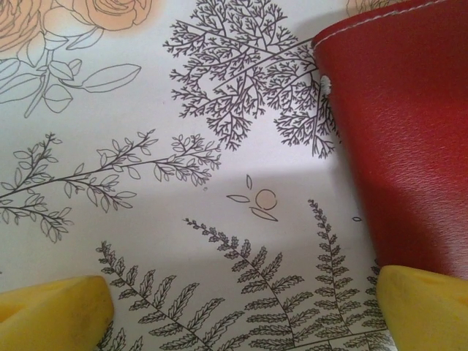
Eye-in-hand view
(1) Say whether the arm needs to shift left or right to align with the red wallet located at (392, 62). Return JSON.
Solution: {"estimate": "right"}
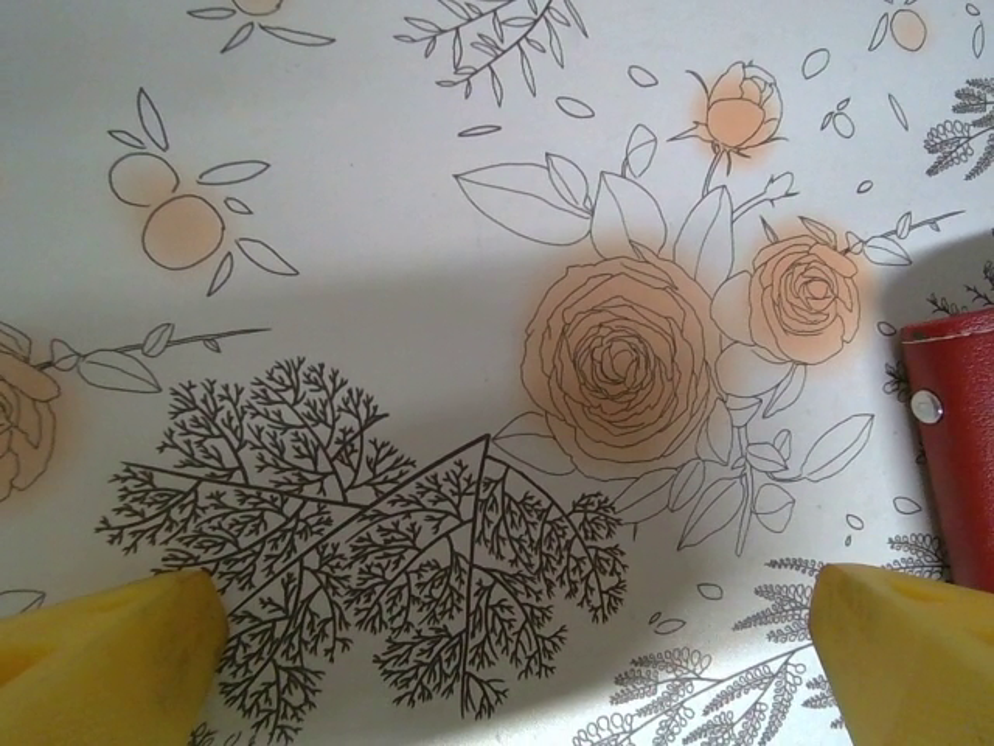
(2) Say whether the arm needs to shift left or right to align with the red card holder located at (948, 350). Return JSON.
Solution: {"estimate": "right"}
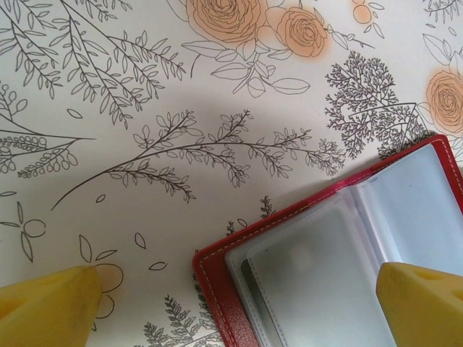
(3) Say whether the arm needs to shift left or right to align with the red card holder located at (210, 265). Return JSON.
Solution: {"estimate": "left"}
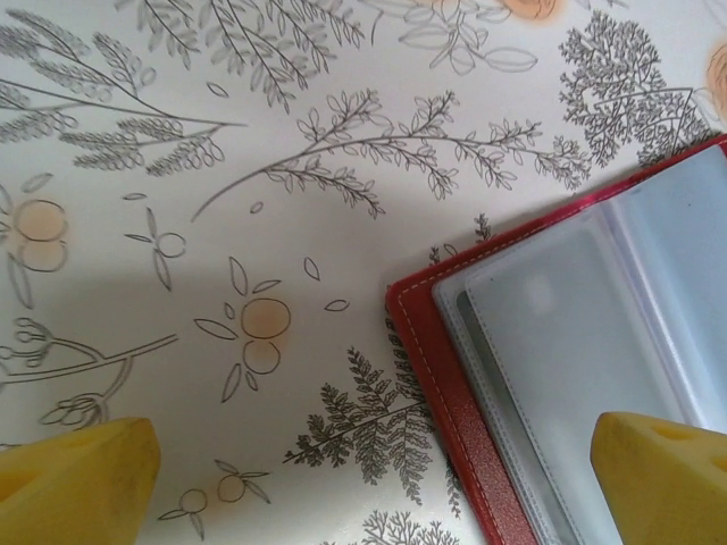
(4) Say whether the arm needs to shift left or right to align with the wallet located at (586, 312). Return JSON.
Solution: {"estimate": "right"}
